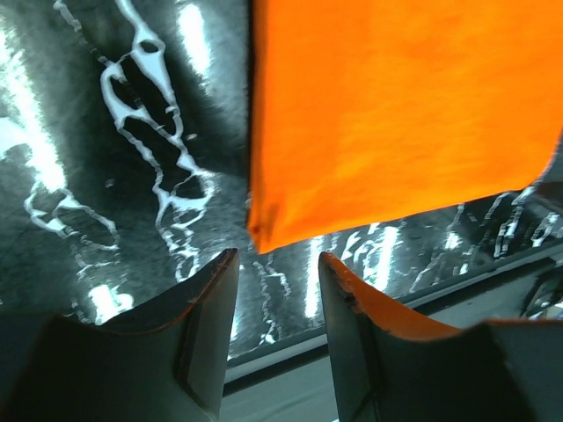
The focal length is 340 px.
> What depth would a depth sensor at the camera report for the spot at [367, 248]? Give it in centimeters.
23.9 centimeters
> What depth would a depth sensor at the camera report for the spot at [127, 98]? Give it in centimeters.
13.0 centimeters
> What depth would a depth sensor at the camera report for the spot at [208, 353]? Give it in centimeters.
9.8 centimeters
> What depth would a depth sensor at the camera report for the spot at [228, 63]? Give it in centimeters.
13.9 centimeters
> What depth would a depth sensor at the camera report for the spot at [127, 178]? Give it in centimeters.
14.6 centimeters
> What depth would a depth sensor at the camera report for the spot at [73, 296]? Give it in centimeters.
16.4 centimeters
